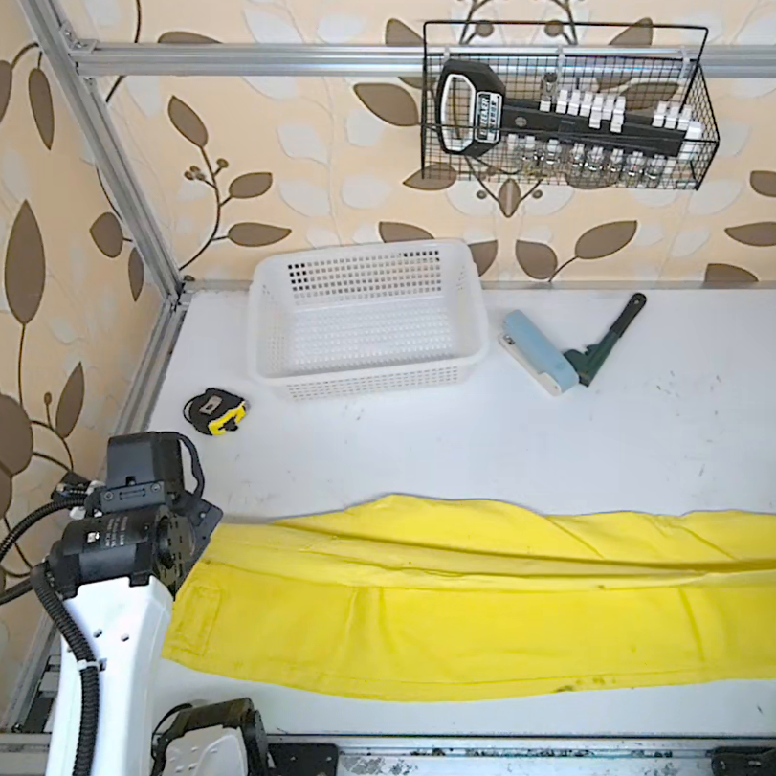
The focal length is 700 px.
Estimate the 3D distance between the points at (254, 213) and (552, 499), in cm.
65.5
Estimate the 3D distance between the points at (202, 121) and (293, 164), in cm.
13.9
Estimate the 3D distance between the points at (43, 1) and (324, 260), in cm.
48.8
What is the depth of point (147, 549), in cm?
50.4
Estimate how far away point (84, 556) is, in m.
0.502
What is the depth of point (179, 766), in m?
0.591
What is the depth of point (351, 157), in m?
1.056
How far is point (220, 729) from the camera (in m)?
0.647
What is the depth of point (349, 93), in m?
0.989
